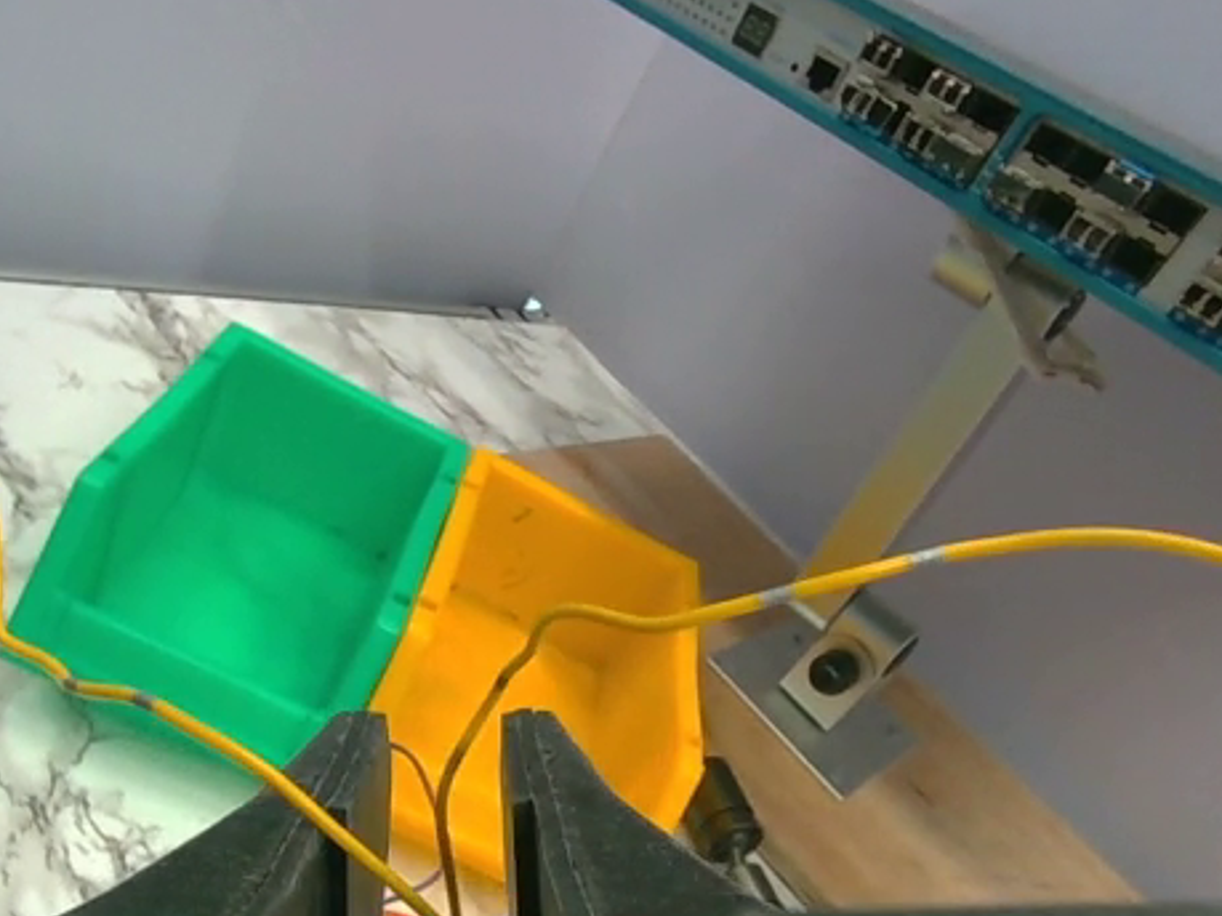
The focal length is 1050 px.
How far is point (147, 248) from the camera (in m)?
0.657
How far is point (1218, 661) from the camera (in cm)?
55.6
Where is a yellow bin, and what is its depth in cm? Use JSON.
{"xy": [520, 552], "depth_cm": 49.4}
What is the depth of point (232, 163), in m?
0.647
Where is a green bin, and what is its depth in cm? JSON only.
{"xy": [230, 565], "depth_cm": 46.5}
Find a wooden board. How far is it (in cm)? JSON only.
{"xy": [946, 832], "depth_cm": 54.2}
